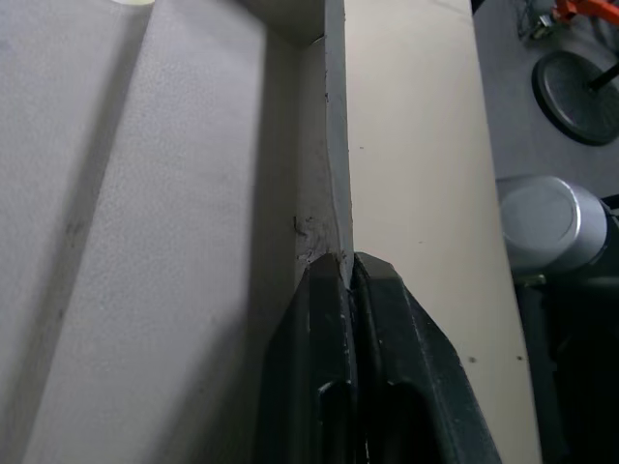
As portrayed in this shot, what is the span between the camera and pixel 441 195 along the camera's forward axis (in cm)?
16.0

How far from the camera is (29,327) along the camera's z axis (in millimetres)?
85

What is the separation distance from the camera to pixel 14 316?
0.284ft

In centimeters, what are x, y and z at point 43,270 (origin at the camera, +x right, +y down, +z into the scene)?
(-6.7, 0.9, 9.4)

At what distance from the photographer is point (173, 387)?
8.3 centimetres

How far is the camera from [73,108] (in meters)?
0.118

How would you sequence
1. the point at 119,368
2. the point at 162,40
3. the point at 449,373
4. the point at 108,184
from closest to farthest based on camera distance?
the point at 449,373
the point at 119,368
the point at 108,184
the point at 162,40

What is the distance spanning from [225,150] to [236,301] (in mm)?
49

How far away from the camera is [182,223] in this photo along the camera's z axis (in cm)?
10.5

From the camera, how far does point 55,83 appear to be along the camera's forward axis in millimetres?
121

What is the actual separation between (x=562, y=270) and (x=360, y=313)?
0.301 metres

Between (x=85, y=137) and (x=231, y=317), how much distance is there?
0.071m

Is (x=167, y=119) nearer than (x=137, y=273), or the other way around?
(x=137, y=273)

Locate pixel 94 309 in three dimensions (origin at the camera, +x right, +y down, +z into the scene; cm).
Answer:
(-5.0, 1.8, 8.8)

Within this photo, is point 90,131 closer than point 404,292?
No

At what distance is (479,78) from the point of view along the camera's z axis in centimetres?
19.6

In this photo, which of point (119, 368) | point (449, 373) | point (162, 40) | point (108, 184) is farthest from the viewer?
point (162, 40)

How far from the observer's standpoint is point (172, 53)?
0.424ft

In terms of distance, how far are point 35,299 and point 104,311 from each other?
1.8cm

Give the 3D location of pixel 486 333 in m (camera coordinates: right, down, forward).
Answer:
(0.067, 0.038, 0.145)

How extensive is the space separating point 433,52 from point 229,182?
13.7 centimetres

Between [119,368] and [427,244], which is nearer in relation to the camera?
[119,368]

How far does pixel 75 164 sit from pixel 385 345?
10.1cm
